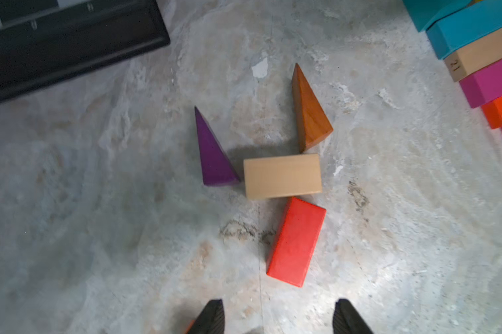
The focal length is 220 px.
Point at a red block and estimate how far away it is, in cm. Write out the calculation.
Location: (304, 217)
Edges: (282, 280), (308, 203)
Size in the image = √((308 − 282)² + (280 − 203)²) = 81 px
Actual size ≈ 6.0 cm
Depth = focal length × actual size / size in the image = 220 × 6.0 / 81 = 16.3 cm
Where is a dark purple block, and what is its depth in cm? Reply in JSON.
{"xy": [218, 171], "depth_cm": 16.7}
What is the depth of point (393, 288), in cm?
20.0
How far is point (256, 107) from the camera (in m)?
0.20
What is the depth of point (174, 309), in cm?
18.8
